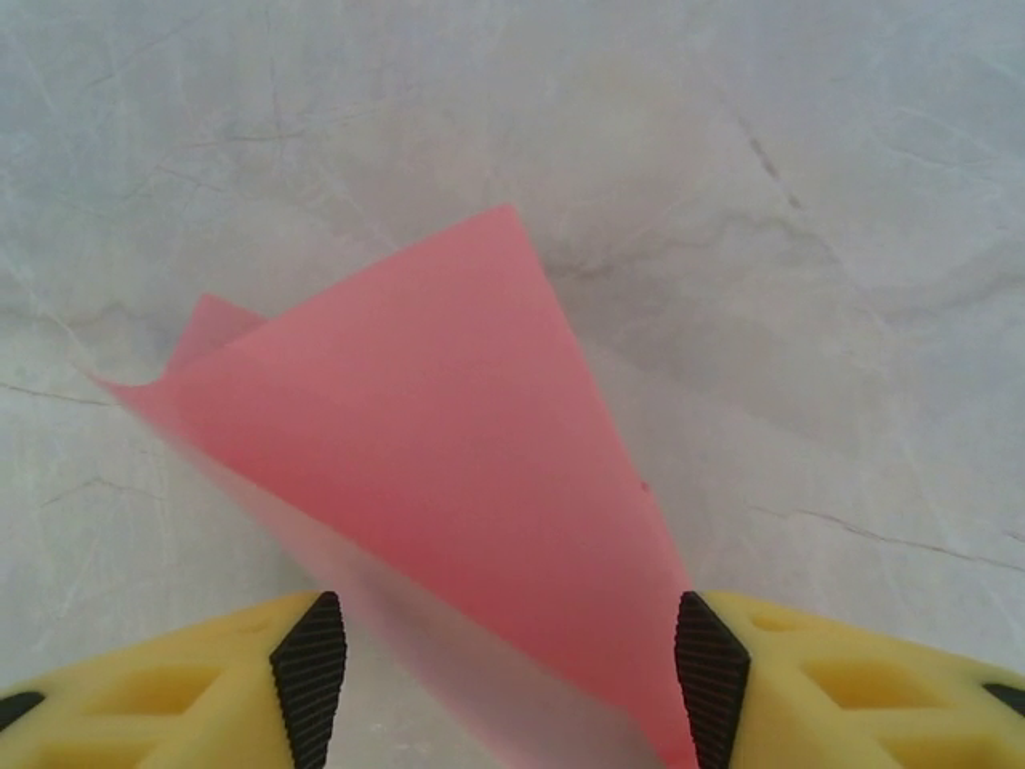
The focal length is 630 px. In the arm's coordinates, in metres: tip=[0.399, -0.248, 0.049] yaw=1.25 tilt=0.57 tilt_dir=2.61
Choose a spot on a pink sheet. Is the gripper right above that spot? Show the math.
Pink sheet: at (414, 417)
Where the gripper would land: (489, 588)
Gap right in the image ≈ -0.014 m
Gap up in the image ≈ 0.032 m
Image right, in the arm's axes = (cos(yaw), sin(yaw)) = (cos(1.25), sin(1.25)) = (0.315, 0.949)
Image up, in the arm's axes = (-sin(yaw), cos(yaw)) = (-0.949, 0.315)
Move = gap right × image right + gap up × image up = -0.014 × (0.315, 0.949) + 0.032 × (-0.949, 0.315) = (-0.035, -0.003) m
Target = tip + move = (0.399, -0.248) + (-0.035, -0.003) = (0.364, -0.251) m
Distance to move = √((-0.035)² + (-0.003)²) = 0.035 m
Lined up (within 0.02 m)? 0.035 ≥ 0.02, so no
